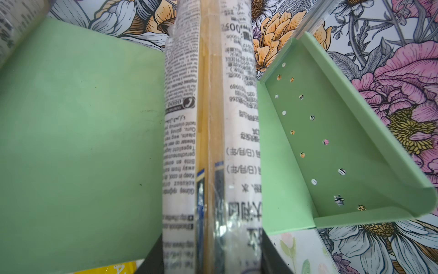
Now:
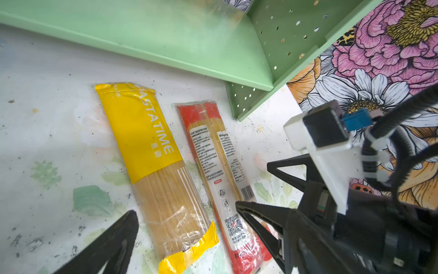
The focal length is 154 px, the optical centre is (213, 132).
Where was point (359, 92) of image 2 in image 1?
hidden
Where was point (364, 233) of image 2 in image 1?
out of view
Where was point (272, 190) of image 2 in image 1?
out of view
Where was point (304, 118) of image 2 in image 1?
moved
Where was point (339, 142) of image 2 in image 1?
moved
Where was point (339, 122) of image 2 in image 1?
moved
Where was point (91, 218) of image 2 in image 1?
out of view
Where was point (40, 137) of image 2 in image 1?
out of view
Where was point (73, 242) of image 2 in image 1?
out of view
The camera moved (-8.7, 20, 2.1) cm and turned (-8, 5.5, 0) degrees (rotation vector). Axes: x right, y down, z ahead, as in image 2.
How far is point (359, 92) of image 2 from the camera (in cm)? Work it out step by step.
Same point in image 1: hidden, so can't triangulate
Estimated depth ≈ 47.9 cm
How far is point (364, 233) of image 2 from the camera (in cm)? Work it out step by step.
Same point in image 1: out of view, so can't triangulate
Estimated depth ≈ 13.5 cm
